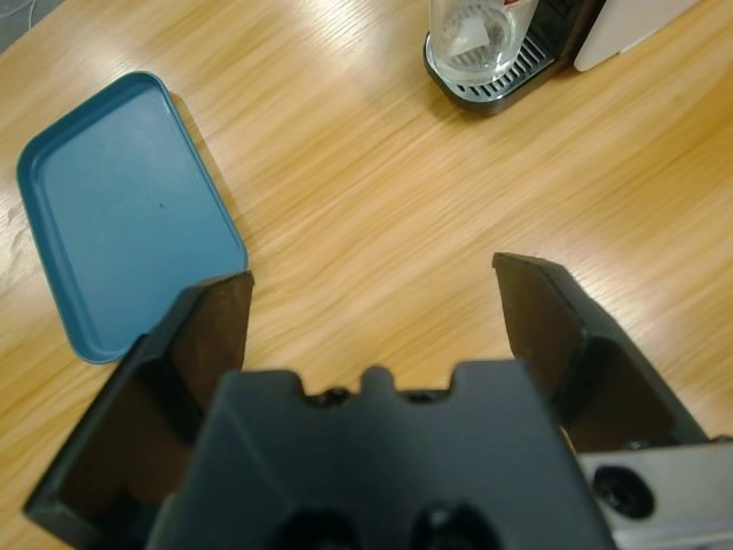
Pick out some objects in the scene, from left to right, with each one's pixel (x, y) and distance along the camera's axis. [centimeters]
- blue plastic tray: [125, 214], 30.4 cm
- clear plastic cup: [472, 41], 21.1 cm
- black coffee machine: [562, 33], 22.7 cm

